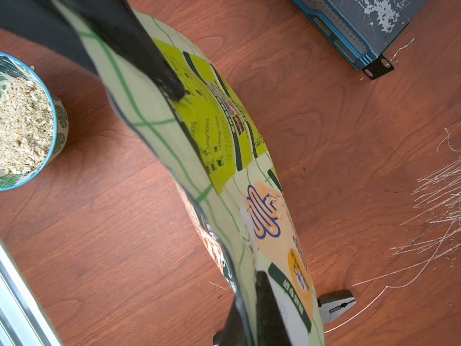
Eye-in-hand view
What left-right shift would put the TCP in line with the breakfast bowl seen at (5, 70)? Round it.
left by 10 inches
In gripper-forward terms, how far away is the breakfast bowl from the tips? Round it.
about 7 inches
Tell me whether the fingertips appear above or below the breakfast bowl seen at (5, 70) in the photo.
below
